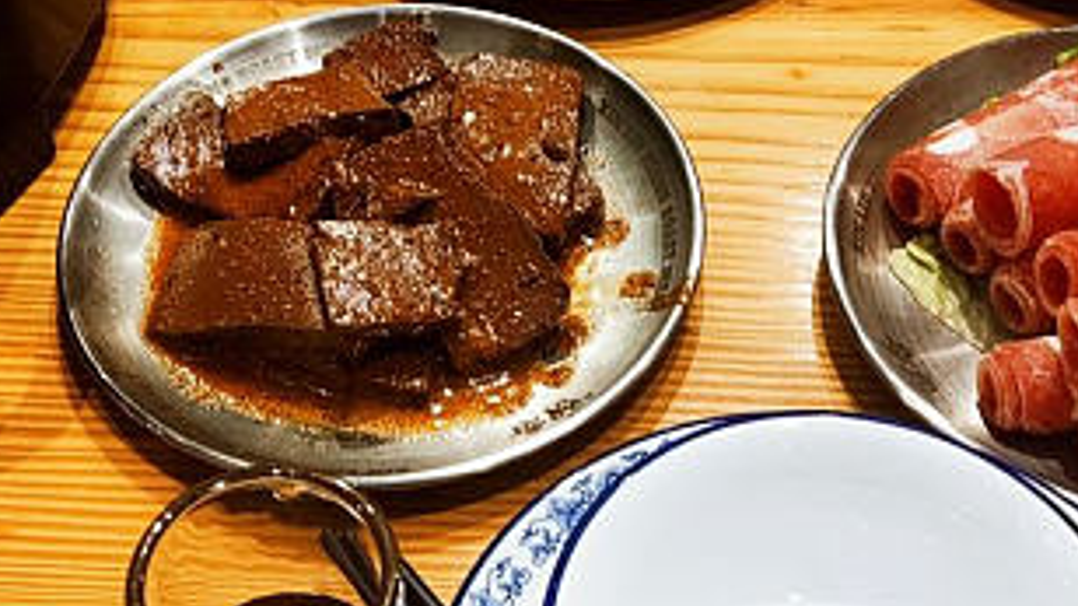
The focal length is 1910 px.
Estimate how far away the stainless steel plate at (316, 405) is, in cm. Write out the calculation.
Edge pixels: (55, 247), (706, 247)
True size: about 18.3 cm
Apparent size = 706 - 55 = 651 px
Distance = focal length * true size / apparent size = 1910 * 18.3 / 651 = 53.7 cm
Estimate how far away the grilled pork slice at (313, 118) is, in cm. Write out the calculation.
Edge pixels: (226, 167), (394, 107)
True size: about 5.2 cm
Apparent size = sqrt((394 - 226)^2 + (167 - 107)^2) = 178 px
Distance = focal length * true size / apparent size = 1910 * 5.2 / 178 = 55.8 cm
